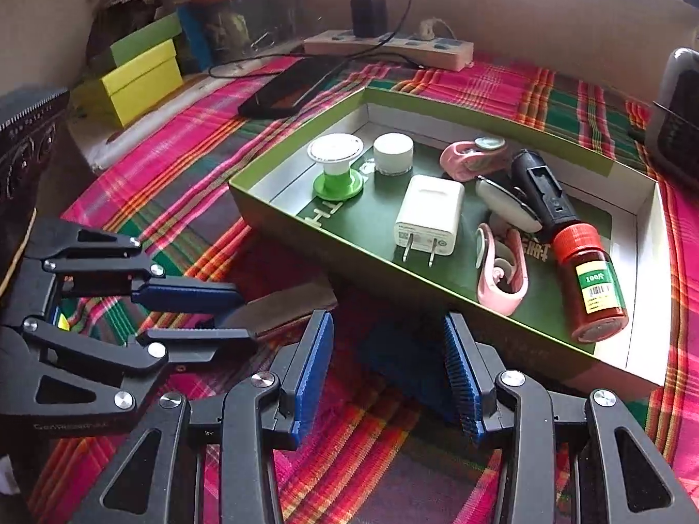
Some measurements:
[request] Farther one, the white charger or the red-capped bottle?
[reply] The white charger
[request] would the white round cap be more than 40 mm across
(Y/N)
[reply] N
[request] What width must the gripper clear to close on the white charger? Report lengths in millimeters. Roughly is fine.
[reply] 32 mm
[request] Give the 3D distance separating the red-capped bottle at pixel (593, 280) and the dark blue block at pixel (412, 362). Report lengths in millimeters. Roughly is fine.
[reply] 89 mm
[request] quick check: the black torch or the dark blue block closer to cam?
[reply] The dark blue block
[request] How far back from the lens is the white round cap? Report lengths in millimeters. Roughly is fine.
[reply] 204 mm
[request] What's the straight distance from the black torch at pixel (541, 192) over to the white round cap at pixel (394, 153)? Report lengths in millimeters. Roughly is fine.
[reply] 97 mm
